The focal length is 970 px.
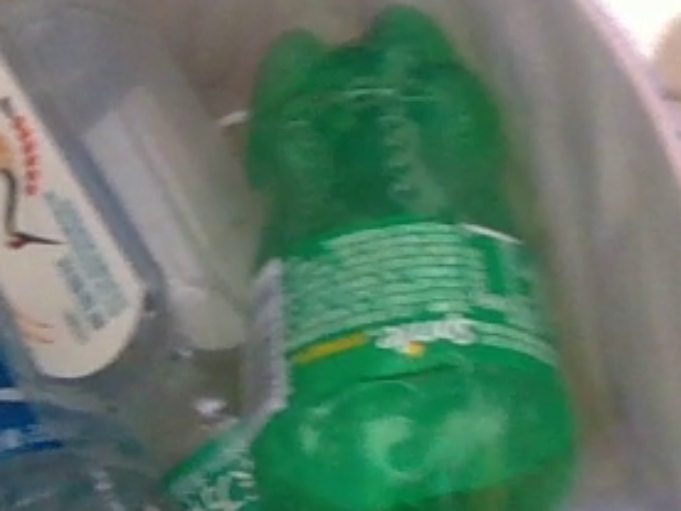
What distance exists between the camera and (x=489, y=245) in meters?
0.18

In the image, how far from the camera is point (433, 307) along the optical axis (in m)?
0.17

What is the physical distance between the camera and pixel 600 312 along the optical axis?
193 mm

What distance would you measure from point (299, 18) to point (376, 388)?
0.12 m

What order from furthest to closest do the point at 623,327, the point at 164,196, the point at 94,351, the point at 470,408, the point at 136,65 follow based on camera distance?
the point at 136,65, the point at 164,196, the point at 94,351, the point at 623,327, the point at 470,408

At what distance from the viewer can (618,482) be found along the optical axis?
0.18 meters

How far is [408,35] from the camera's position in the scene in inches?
8.37

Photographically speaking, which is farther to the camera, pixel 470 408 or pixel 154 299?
pixel 154 299

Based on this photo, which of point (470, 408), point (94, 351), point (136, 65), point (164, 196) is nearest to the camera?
point (470, 408)

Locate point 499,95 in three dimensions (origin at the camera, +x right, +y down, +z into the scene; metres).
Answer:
(0.035, -0.035, 0.209)

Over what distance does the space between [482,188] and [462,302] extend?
0.03m

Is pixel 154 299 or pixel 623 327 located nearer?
pixel 623 327

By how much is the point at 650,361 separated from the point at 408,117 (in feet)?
0.22

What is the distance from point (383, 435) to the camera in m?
0.16

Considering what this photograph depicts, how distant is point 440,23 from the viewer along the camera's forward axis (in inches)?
8.39

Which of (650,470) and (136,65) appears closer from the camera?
(650,470)

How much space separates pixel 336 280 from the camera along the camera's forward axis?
0.18 m

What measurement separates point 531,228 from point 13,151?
115mm

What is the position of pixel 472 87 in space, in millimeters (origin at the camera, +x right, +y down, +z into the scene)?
(29, -37, 209)

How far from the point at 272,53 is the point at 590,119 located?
79 mm

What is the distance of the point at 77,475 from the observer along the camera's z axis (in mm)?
208

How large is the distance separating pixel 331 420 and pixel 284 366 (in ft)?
0.05

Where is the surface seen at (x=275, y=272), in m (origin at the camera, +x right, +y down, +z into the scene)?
(-0.012, 0.003, 0.189)
